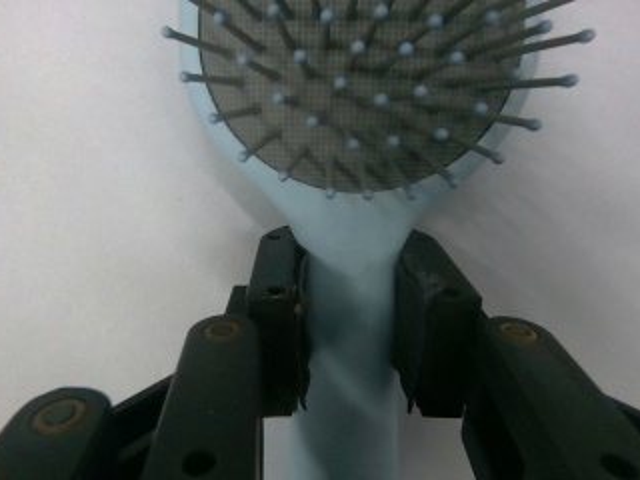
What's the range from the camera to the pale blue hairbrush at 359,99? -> About 2.9 inches
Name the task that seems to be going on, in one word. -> Grasping
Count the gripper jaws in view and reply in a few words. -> Two gripper jaws.
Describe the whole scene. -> A pale blue hairbrush with a grey cushion and blue-tipped bristles lies against a plain whitish surface. The two black jaws of a gripper are positioned on either side of its handle.
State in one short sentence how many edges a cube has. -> A cube has twelve edges.
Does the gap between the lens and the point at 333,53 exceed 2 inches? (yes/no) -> Yes
